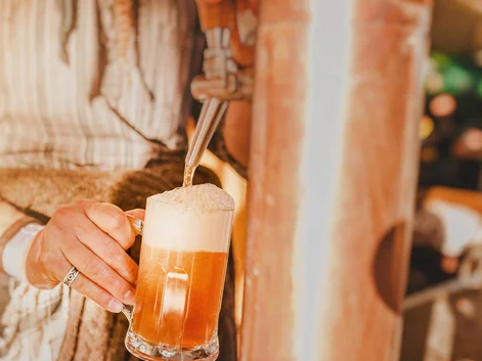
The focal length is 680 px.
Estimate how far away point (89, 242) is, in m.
0.568
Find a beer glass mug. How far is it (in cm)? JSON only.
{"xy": [180, 281], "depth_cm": 52.1}
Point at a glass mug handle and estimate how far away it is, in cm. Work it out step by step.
Pixel: (139, 231)
Edge pixels: (129, 323), (136, 218)
Span in the image = √((136 - 129)² + (323 - 218)²) = 105 px
True span ≈ 9.0 cm
Depth = focal length × true span / span in the image = 680 × 9.0 / 105 = 58.3 cm
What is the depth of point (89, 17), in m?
0.663
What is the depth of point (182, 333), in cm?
52.8
